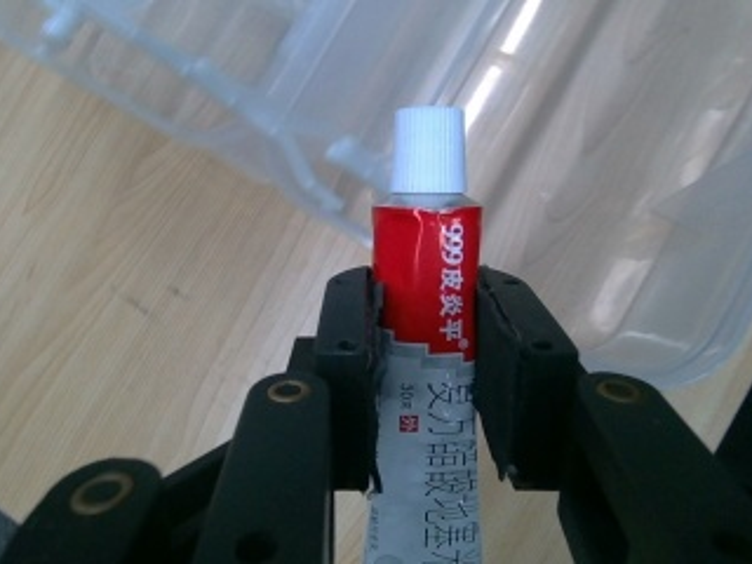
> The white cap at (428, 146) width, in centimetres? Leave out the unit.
1.3
